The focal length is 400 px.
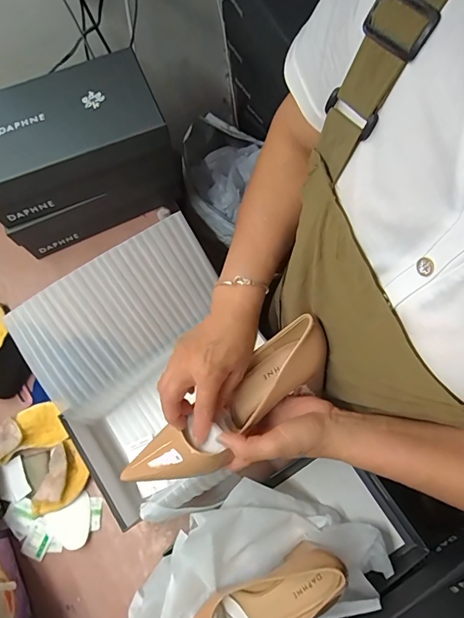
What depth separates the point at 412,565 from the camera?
51.2 cm

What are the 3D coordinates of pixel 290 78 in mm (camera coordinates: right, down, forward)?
(52, -205, 355)

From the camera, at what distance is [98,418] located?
0.609m

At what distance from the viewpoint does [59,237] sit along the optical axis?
0.707 meters

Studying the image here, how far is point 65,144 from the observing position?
56.9cm

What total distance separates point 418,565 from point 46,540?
0.509 meters

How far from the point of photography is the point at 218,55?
3.275 feet

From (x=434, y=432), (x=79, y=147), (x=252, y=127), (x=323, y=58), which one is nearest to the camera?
(x=323, y=58)

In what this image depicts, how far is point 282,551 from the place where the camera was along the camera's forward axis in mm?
543

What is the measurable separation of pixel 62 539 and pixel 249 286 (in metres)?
0.467

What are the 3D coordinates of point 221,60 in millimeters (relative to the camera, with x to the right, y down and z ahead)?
(-27, -629, 1009)

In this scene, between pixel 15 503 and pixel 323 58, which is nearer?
pixel 323 58

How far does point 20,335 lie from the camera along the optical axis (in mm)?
528

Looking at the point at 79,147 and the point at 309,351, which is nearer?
the point at 309,351

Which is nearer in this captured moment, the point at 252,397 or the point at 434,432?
the point at 434,432

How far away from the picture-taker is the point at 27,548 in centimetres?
57.1

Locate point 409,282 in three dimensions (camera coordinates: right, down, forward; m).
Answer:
(0.115, -0.017, 0.258)

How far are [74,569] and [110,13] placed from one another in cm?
89.3

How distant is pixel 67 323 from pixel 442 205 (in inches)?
18.21

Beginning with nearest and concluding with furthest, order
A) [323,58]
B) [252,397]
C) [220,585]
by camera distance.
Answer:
[323,58] < [252,397] < [220,585]

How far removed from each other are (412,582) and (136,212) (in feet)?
2.280

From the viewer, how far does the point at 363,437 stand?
367 mm

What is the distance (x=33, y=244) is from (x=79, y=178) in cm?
17.0
